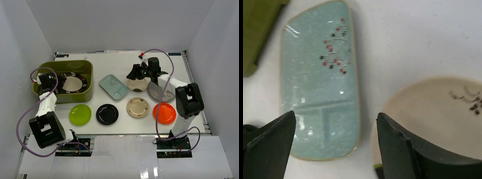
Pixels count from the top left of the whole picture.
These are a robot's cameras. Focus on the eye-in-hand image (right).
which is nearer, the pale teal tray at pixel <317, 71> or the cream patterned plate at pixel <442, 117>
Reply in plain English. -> the cream patterned plate
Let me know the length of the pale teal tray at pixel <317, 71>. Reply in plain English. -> I'd put the pale teal tray at pixel <317, 71> at 8.7 inches.
